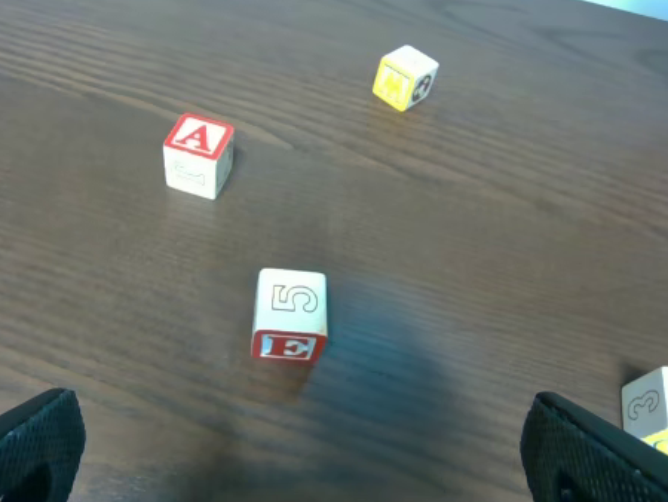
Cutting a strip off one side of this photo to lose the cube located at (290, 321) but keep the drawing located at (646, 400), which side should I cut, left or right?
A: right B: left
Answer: B
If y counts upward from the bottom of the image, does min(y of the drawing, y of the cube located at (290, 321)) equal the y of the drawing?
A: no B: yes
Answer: B
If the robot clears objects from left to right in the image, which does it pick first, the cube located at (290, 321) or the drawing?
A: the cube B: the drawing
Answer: A
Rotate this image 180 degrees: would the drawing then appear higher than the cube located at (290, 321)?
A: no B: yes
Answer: B
